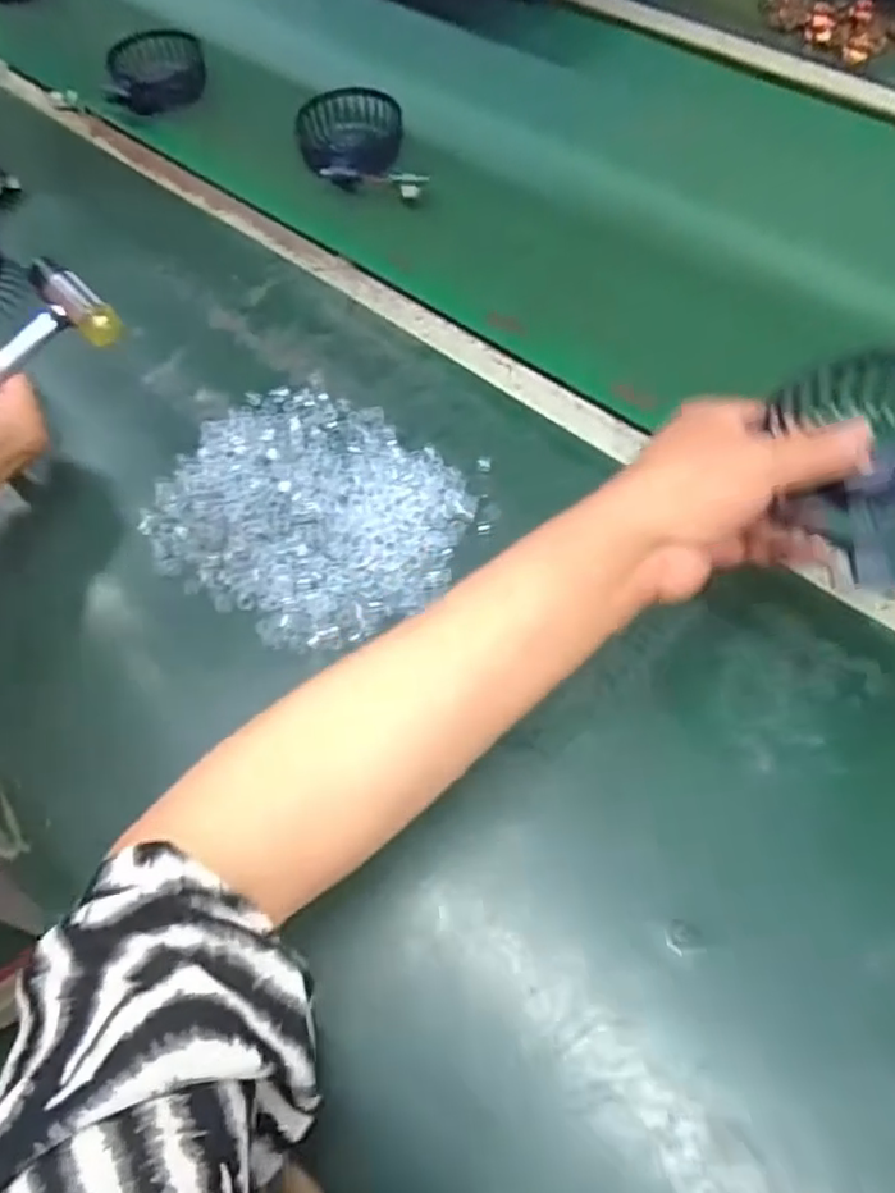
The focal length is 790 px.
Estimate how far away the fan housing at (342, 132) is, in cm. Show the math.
Endpoints: (295, 138), (403, 138)
Real size ≈ 9.0 cm
Apparent size = 403 - 295 = 108 px
Depth = focal length * real size / apparent size = 790 * 9.0 / 108 = 65.8 cm
